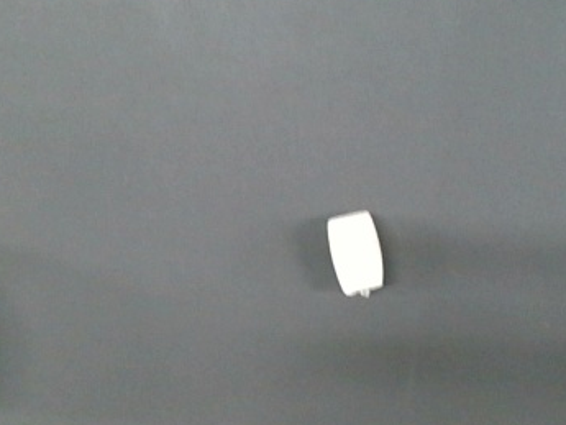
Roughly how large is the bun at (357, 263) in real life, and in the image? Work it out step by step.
True size: about 6.5 cm
Edges: (349, 214), (363, 295)
Apparent size = sqrt((363 - 349)^2 + (295 - 214)^2) = 82 px
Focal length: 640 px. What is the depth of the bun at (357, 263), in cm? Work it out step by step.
Distance = focal length * true size / apparent size = 640 * 6.5 / 82 = 50.7 cm
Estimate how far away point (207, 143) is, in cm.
50.1
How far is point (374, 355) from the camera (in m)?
0.56
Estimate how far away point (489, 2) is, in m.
0.46
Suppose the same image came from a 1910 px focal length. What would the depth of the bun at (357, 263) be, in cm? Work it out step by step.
Distance = focal length * true size / apparent size = 1910 * 6.5 / 82 = 151.4 cm
